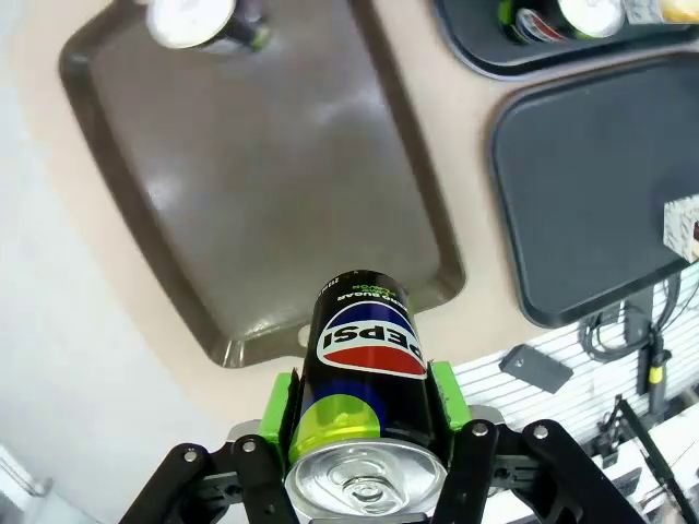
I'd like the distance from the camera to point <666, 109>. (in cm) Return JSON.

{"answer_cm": 30.1}

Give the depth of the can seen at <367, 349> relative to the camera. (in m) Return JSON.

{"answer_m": 0.132}

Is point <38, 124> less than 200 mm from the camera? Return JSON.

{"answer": false}

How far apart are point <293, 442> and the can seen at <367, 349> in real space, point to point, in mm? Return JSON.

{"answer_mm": 40}

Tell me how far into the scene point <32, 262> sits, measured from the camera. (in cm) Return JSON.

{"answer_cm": 102.7}

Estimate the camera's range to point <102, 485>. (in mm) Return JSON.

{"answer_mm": 1645}

